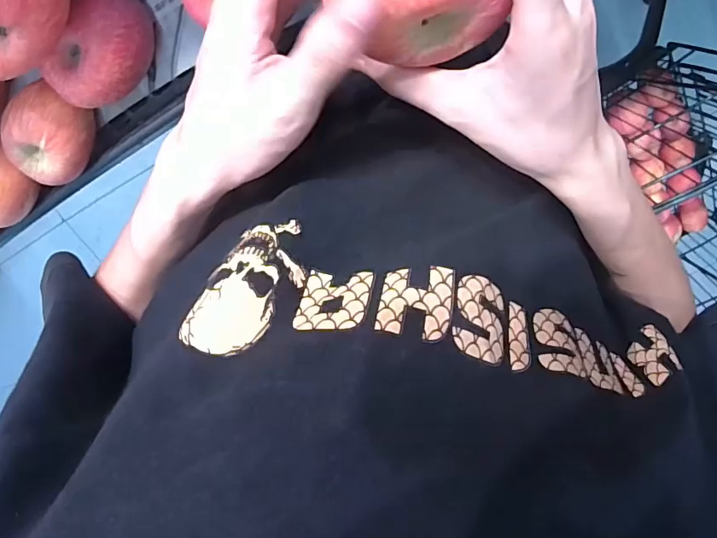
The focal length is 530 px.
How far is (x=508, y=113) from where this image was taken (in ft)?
0.669

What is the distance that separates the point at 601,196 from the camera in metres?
0.233

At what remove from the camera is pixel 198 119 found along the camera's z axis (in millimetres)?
205

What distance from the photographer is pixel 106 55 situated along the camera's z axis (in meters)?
0.274

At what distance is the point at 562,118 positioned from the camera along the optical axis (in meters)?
0.199

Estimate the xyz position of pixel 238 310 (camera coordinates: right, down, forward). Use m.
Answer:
(-0.046, 0.016, 0.199)

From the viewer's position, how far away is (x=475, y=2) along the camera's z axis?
0.166m

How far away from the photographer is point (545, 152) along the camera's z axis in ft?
0.701

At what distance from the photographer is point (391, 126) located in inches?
10.83

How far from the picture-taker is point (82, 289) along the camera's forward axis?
26.8 cm

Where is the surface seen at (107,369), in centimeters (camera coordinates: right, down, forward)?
(-12.0, 5.2, 23.1)

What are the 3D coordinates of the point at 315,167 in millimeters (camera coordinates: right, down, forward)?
(-20, -49, 249)
